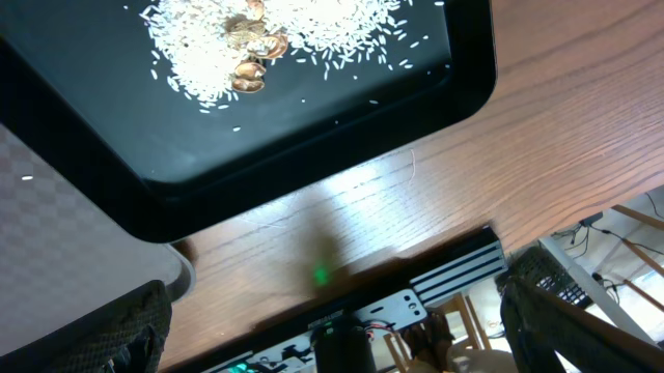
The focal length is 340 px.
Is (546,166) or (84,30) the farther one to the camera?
(546,166)

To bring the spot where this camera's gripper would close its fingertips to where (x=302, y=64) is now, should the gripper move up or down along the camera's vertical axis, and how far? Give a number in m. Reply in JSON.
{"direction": "up", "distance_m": 0.115}

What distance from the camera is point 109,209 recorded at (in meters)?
0.226

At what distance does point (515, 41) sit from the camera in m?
0.242

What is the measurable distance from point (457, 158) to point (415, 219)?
0.244 ft

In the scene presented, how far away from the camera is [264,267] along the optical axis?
1.123 feet

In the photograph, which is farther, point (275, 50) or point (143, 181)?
point (143, 181)

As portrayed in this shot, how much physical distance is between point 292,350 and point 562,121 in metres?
0.358

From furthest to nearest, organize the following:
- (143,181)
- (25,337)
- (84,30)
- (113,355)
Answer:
(25,337) → (143,181) → (84,30) → (113,355)

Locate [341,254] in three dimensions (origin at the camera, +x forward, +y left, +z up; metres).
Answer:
(0.349, -0.013, -0.072)

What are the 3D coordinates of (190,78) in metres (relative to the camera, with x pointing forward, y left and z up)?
(0.219, 0.090, 0.070)

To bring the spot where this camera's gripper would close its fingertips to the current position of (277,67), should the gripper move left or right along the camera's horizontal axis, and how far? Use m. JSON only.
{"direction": "left", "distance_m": 0.034}

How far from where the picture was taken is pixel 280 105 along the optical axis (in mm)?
240

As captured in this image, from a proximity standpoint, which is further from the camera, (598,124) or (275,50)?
(598,124)

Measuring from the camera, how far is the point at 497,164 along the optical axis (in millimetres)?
309

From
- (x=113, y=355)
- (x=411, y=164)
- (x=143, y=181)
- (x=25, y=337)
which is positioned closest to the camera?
(x=113, y=355)

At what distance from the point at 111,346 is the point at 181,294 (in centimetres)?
27.8

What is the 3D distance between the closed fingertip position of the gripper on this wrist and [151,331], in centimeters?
4.7

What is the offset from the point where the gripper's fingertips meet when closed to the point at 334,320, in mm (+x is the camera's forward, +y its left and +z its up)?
(280, -7, -117)

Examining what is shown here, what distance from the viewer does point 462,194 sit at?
12.78 inches

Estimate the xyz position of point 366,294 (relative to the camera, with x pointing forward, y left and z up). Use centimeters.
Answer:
(37.3, -4.2, -12.2)

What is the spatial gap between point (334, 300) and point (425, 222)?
14.1 centimetres

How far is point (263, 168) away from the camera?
0.863 ft

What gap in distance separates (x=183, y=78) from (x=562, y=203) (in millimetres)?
384

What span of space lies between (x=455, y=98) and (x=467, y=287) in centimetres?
23.6

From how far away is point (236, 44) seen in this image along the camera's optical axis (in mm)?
208

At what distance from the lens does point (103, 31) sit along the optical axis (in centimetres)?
19.6
